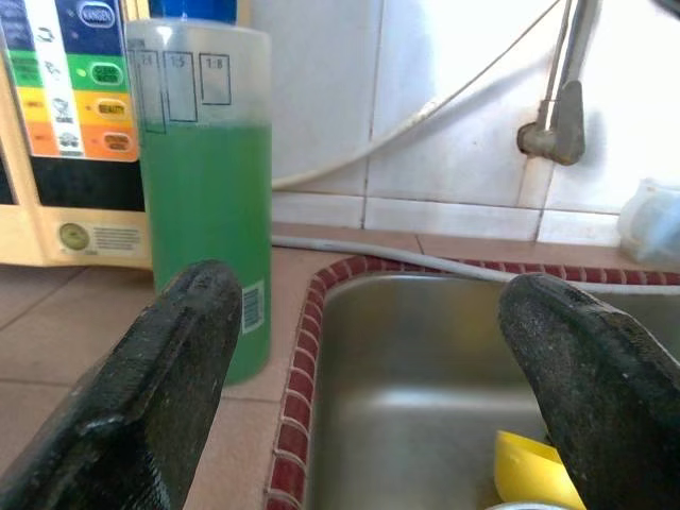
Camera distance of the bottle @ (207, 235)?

The distance between the lens and the bottle @ (207, 235) is 19.3 centimeters.

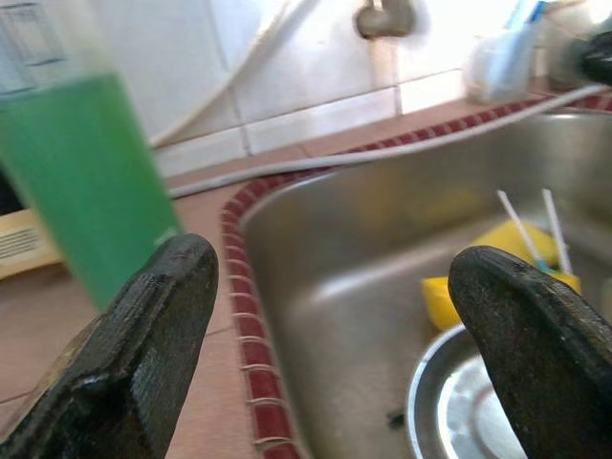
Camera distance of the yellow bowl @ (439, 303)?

The distance between the lens and the yellow bowl @ (439, 303) is 32.1 centimeters.

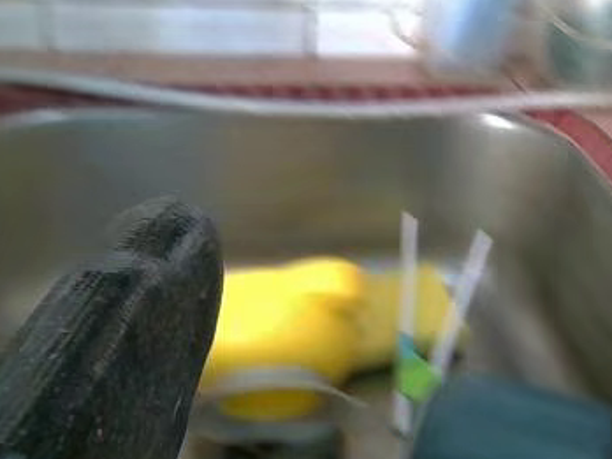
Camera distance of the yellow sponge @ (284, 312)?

The distance between the lens and the yellow sponge @ (284, 312) is 39.2 centimeters.

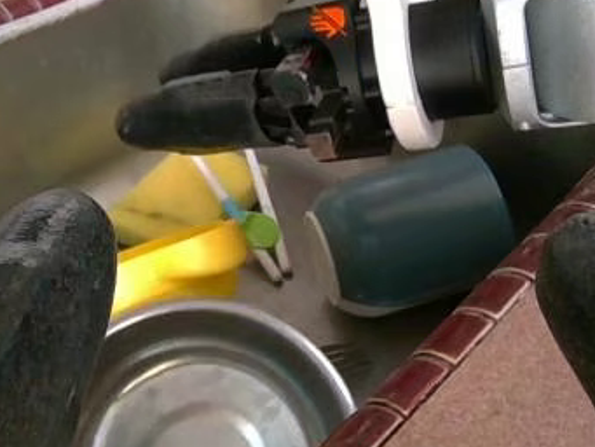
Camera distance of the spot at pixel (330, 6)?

The distance between the lens and the spot at pixel (330, 6) is 22.5 centimeters.

